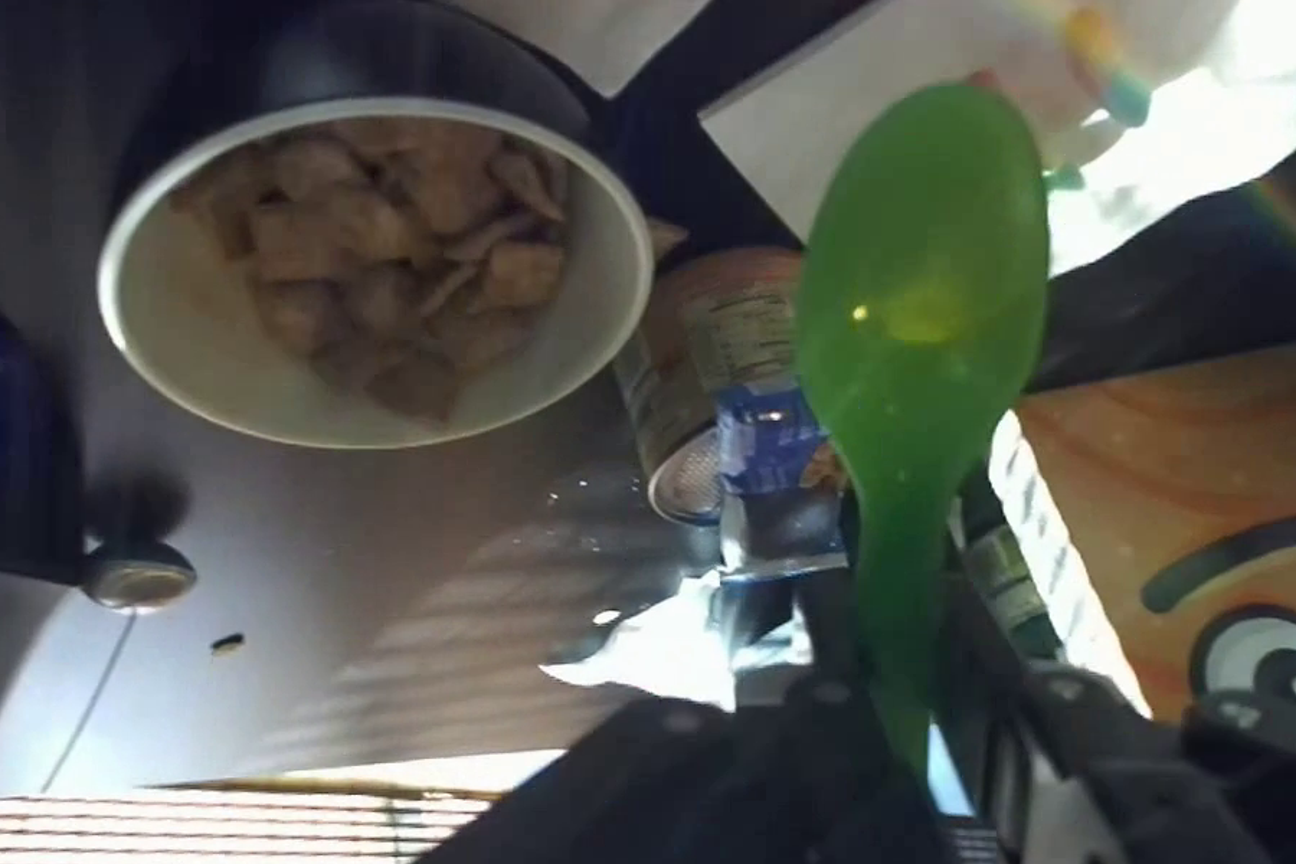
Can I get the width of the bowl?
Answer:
I'd say 106 mm.
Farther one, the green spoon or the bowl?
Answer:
It's the bowl.
